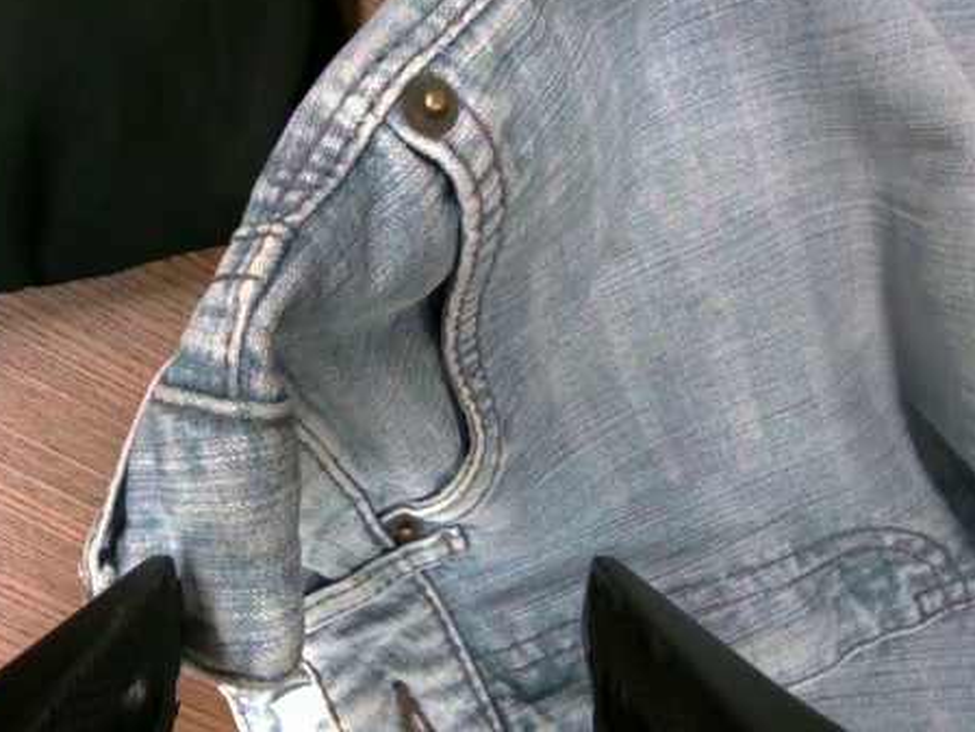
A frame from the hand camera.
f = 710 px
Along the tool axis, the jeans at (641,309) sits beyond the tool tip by 0.089 m.
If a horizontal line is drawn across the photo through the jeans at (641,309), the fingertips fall below it.
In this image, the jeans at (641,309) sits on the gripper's right.
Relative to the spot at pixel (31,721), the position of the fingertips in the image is higher.
